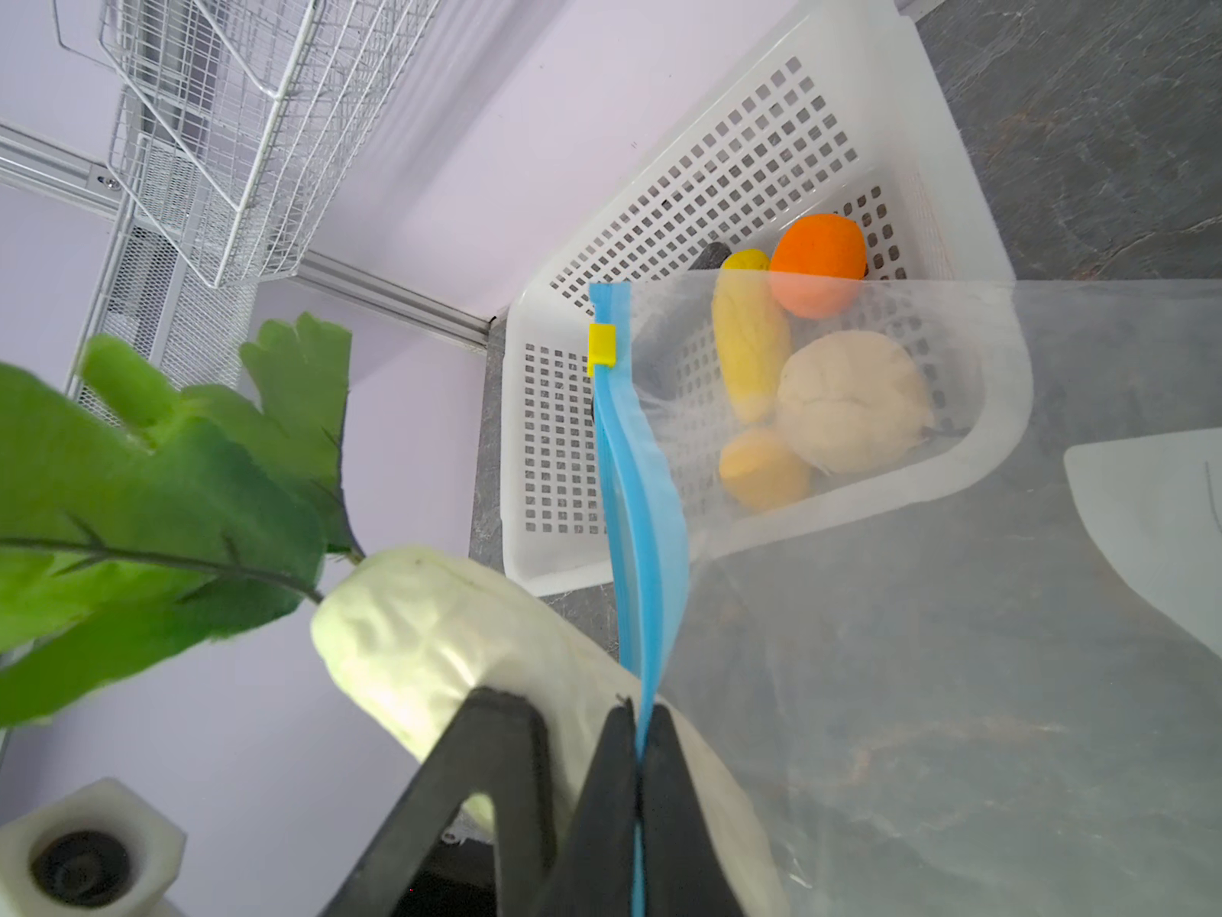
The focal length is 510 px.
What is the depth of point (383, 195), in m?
0.56
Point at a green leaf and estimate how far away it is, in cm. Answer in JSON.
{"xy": [130, 635], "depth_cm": 9.6}
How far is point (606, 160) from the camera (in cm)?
51.2
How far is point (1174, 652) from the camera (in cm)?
21.0
